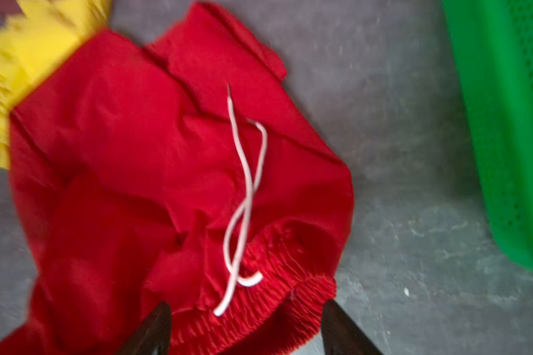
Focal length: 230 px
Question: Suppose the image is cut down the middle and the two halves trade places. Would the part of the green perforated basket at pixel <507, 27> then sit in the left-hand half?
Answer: yes

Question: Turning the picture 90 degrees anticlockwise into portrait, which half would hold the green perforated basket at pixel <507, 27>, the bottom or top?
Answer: top

